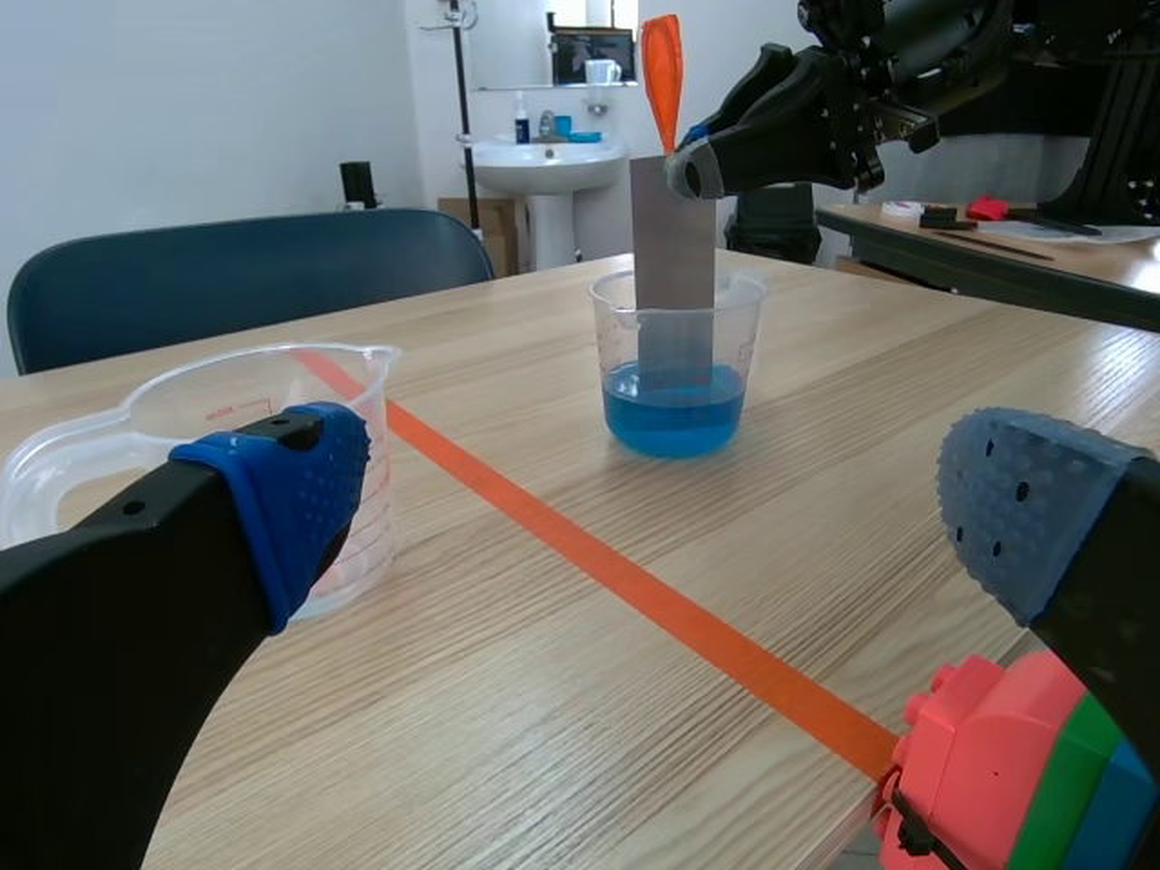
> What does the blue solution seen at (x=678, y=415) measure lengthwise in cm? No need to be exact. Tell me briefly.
Around 7 cm long.
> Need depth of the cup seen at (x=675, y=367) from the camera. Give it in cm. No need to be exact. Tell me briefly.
The camera is 36 cm from the cup seen at (x=675, y=367).
